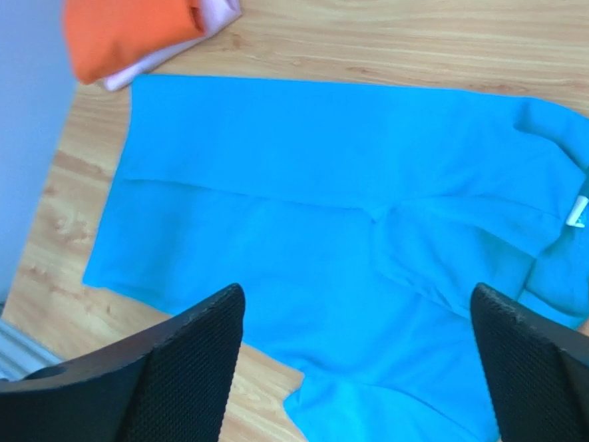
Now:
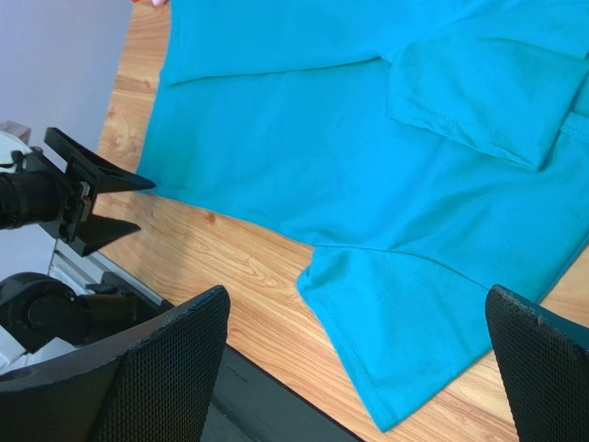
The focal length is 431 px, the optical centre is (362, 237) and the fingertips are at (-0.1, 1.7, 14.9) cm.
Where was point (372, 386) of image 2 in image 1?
out of view
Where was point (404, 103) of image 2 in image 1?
[388, 260]
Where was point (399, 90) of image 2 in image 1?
[383, 247]
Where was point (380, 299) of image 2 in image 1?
[365, 425]
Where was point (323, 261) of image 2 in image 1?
[313, 389]
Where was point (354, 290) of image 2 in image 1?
[341, 414]
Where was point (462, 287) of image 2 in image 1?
[439, 422]
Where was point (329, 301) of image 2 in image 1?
[318, 424]
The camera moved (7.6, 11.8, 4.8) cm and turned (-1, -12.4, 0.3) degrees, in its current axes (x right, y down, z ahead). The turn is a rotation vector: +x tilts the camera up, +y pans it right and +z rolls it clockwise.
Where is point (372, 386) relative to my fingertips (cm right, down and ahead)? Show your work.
Same point in image 1: out of view, so can't triangulate
Depth by eye ≈ 33.6 cm
Right of the camera = (x − centre x) × depth ÷ focal length = (372 − 362) × 33.6 ÷ 431 = 0.8 cm
Down from the camera = (y − centre y) × depth ÷ focal length = (386 − 237) × 33.6 ÷ 431 = 11.6 cm
From the fingertips = (right, down, depth) − fingertips = (0.8, 11.6, 33.6) − (-0.1, 1.7, 14.9) = (0.9, 9.9, 18.7) cm
Between the fingers? no
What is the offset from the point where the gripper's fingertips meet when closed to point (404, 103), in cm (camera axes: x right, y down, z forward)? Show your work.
Same point in image 1: (388, 260)
Lens distortion: small
Corrected for the turn = (388, 260) rotated by (1, 12.4, -0.3) degrees = (484, 253)
Parallax in y = 253 − 103 = 150 px
Pixels from centre = 253 − 237 = 16 px
Depth = (focal length × move down − pixels from centre × move ahead) ÷ parallax = (431 × 11.8 − 16 × 4.8) ÷ 150 = (5085.8 − 76.8) ÷ 150 = 5009 ÷ 150 = 33.4 cm
Right of the camera = (x − centre x) × depth ÷ focal length = (404 − 362) × 33.4 ÷ 431 = 3.3 cm
Down from the camera = (y − centre y) × depth ÷ focal length = (103 − 237) × 33.4 ÷ 431 = -10.4 cm
From the fingertips = (right, down, depth) − fingertips = (3.3, -10.4, 33.4) − (-0.1, 1.7, 14.9) = (3.4, -12.1, 18.5) cm
Between the fingers? no
